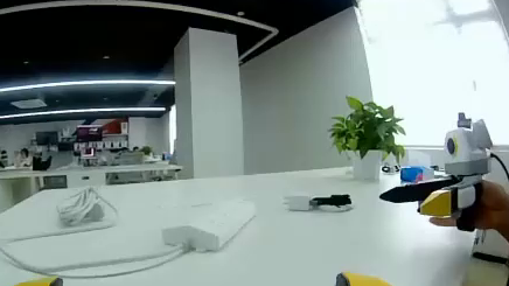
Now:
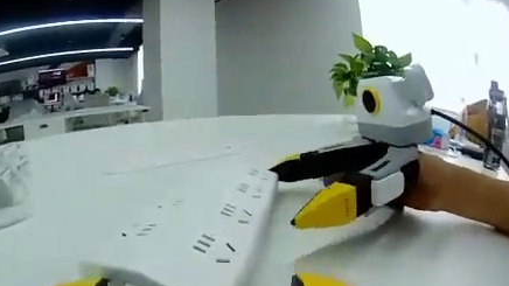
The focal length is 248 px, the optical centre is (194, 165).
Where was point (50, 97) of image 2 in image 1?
[87, 151]
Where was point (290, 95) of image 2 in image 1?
[310, 151]
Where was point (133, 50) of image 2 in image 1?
[165, 110]
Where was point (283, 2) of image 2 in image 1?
[299, 62]
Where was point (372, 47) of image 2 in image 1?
[363, 105]
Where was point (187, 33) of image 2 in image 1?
[214, 97]
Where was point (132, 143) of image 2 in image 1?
[173, 192]
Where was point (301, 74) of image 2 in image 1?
[319, 130]
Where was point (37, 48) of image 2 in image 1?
[74, 102]
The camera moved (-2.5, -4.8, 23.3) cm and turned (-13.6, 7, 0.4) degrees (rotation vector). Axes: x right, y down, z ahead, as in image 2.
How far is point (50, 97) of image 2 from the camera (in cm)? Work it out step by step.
Same point in image 1: (87, 151)
Lens distortion: too large to triangulate
Depth ≈ 384.2 cm
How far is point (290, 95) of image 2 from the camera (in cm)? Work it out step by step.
Same point in image 1: (310, 151)
Lens distortion: too large to triangulate
Depth ≈ 271.9 cm
